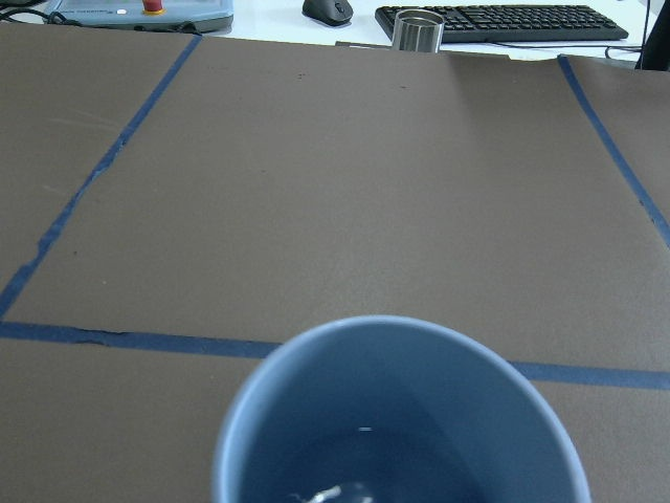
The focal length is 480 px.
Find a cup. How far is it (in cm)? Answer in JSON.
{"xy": [417, 28], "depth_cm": 54.3}
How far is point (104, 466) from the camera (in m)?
0.201
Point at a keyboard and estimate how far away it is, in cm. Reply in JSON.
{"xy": [475, 23], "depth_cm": 84.0}
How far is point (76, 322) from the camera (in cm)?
25.3
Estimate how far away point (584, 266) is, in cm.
30.3
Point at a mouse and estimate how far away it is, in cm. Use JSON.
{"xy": [336, 16], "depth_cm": 84.5}
